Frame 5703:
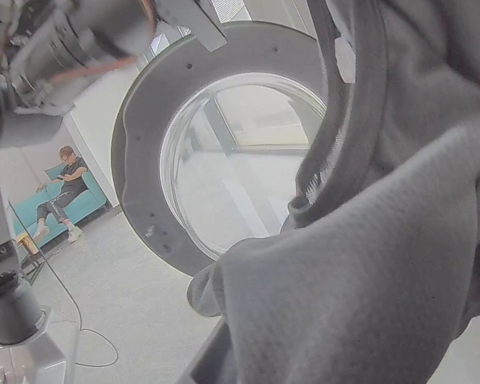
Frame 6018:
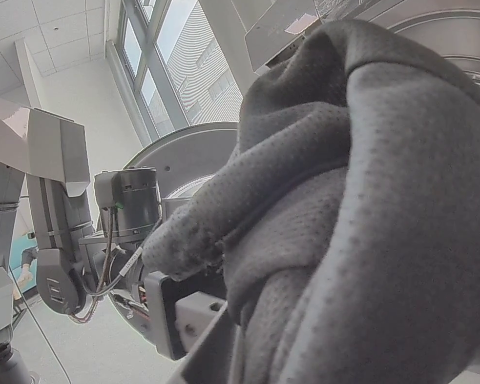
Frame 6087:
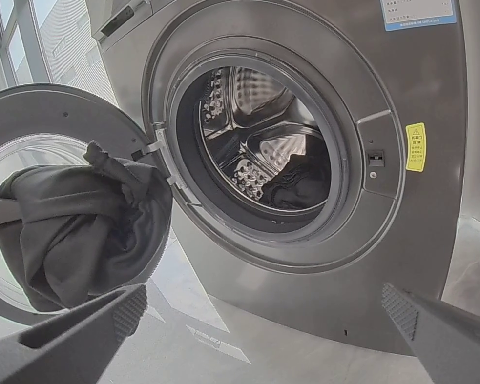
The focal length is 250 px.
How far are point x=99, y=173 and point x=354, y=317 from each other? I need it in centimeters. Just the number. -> 47.4
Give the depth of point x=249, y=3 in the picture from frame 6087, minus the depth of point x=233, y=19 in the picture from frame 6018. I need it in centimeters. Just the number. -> -74.2
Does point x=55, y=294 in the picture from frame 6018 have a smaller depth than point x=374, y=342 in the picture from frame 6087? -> Yes
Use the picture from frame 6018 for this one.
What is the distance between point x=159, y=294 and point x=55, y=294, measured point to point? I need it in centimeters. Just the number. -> 17.1
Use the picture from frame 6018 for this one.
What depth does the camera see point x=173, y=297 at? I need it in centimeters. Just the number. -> 13.4
